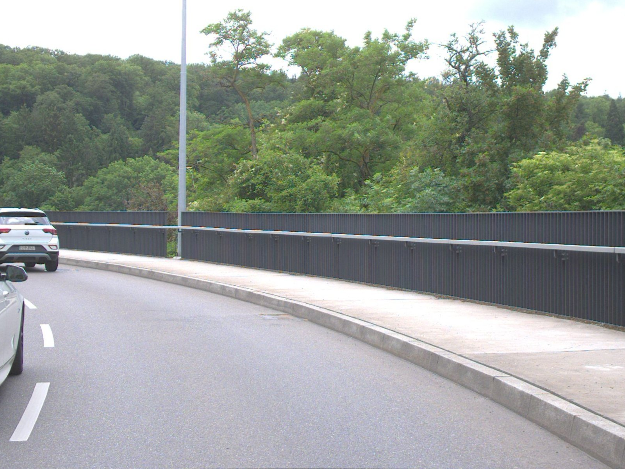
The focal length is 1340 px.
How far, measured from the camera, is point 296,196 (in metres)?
37.2

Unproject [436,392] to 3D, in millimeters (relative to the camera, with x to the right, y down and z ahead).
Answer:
(1043, 1320, 11289)

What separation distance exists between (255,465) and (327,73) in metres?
39.5

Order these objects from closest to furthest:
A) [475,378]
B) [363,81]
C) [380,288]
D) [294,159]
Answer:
[475,378], [380,288], [294,159], [363,81]

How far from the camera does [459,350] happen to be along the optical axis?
13006 mm

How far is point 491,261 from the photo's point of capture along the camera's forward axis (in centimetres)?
1942

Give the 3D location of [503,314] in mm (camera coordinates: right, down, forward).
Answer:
(2491, 1039, 17499)

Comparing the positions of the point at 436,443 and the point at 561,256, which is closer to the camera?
the point at 436,443

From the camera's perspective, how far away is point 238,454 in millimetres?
8626

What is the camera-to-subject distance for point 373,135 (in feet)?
123

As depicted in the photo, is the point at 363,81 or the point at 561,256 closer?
the point at 561,256

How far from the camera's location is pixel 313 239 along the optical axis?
28259 mm

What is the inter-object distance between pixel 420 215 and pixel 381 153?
1359cm

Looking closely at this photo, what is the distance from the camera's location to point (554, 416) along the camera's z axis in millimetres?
9120

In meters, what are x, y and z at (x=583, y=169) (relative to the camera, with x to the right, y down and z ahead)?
(4.75, -1.13, 23.47)

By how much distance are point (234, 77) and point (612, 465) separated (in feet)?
131

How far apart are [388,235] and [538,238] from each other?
665 centimetres

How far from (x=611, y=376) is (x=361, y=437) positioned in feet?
9.03

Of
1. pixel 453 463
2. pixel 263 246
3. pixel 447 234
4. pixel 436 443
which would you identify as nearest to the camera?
pixel 453 463

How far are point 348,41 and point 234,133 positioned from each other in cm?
1024

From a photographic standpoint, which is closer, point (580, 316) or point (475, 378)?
point (475, 378)

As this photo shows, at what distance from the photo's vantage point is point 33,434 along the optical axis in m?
9.38

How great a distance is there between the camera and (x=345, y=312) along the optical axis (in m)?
17.8
